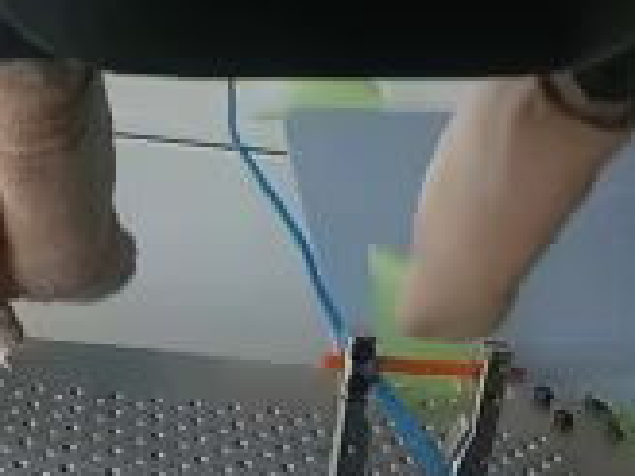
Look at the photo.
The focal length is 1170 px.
If I'm looking through this camera, how far away is point (x=377, y=164)? Answer in a sentence. It's 101 centimeters away.
If I'm looking through this camera, how far away is point (x=218, y=187)? Answer in a sentence. It's 106 centimeters away.
If I'm looking through this camera, how far away is point (x=211, y=218)? Answer in a sentence. It's 106 centimeters away.
If I'm looking through this camera, how far away is point (x=319, y=470)? Answer in a sentence. It's 55 centimeters away.
